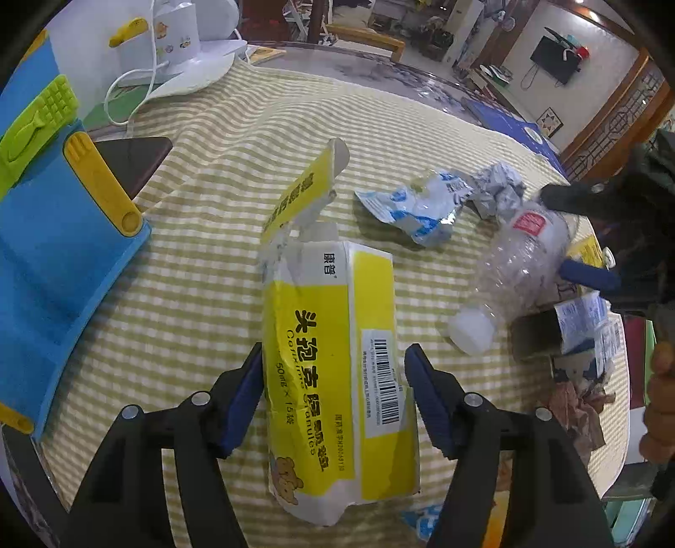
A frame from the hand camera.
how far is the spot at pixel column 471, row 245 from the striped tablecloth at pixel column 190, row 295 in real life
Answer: approx 20.4 centimeters
